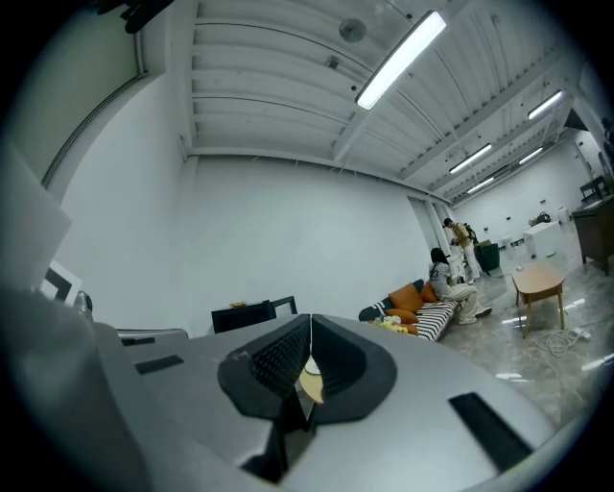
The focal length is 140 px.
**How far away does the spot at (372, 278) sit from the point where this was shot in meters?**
1.73 m.

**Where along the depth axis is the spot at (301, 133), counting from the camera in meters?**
1.58 m.

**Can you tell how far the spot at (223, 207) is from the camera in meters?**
1.29 m.

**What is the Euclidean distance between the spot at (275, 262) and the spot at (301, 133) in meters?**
1.62 m.

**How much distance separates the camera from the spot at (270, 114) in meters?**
1.25 m.

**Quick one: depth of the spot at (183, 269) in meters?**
0.96 m.

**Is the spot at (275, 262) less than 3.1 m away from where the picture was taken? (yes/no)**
Yes.

